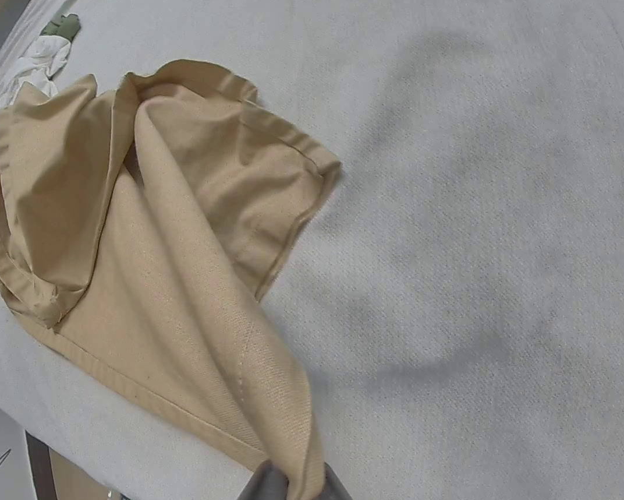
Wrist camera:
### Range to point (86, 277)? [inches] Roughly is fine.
8

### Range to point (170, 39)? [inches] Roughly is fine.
10

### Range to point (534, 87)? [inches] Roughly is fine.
6

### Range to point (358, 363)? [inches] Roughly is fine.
6

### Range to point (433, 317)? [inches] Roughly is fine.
5

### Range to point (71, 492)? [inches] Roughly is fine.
28

